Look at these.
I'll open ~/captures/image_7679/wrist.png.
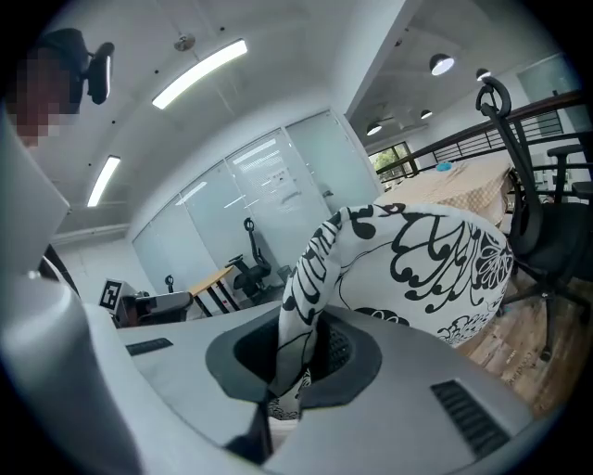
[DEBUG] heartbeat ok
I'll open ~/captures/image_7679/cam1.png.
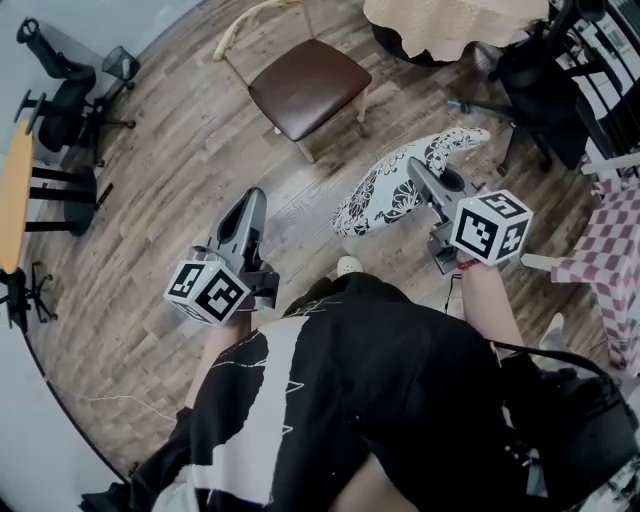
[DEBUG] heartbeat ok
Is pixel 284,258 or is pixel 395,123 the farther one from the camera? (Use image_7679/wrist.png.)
Pixel 395,123.
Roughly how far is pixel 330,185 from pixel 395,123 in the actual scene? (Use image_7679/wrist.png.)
4.05 m.
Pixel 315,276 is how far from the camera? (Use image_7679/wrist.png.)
0.08 m.
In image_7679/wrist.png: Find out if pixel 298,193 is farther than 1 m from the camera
Yes.
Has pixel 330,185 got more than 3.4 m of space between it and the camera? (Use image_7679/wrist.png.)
No.
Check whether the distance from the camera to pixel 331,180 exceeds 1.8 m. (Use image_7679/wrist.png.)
Yes.
